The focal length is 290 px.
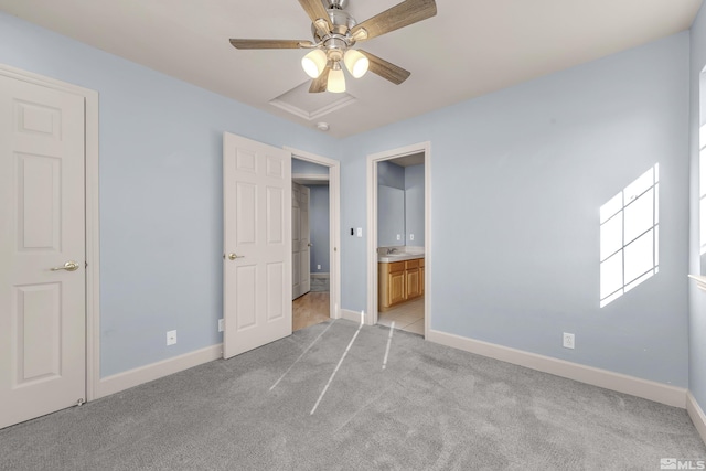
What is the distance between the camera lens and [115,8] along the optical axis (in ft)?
5.81

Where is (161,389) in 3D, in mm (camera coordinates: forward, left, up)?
(2217, 1462, -1180)

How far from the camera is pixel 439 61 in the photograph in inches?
90.7

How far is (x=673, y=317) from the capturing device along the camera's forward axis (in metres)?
2.01

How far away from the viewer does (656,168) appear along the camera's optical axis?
2.06m

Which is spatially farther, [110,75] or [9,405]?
[110,75]

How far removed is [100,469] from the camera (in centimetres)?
146

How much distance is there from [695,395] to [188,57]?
13.8 feet

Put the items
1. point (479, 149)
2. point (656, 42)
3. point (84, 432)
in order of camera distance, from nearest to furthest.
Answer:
point (84, 432), point (656, 42), point (479, 149)

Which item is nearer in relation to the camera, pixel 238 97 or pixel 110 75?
pixel 110 75

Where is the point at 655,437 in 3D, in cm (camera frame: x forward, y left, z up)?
(169, -176, -117)

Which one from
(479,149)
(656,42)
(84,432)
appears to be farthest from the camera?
(479,149)

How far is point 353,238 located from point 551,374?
2543 mm

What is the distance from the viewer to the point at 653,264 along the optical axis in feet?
6.74

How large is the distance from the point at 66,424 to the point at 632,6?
4.32 metres

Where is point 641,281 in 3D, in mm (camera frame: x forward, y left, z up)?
(2102, -2089, -336)

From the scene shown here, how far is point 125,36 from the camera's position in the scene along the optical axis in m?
2.02

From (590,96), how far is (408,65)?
147 cm

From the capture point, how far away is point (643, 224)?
2088mm

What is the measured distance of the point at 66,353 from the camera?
199 cm

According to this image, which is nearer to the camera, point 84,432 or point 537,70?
point 84,432

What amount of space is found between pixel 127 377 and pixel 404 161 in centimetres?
470

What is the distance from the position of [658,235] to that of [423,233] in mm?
3481
